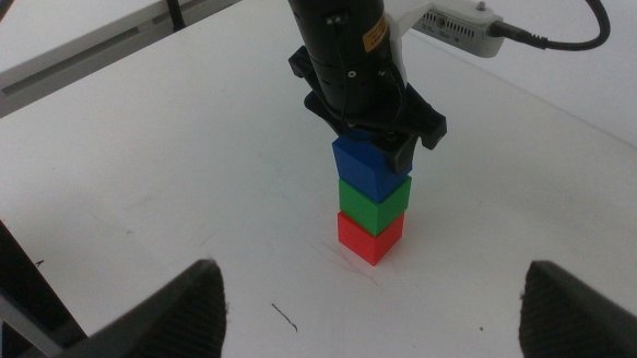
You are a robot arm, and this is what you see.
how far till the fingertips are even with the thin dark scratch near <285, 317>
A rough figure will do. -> About 30 centimeters
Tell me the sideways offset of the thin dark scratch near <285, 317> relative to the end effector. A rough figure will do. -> 7 centimeters left
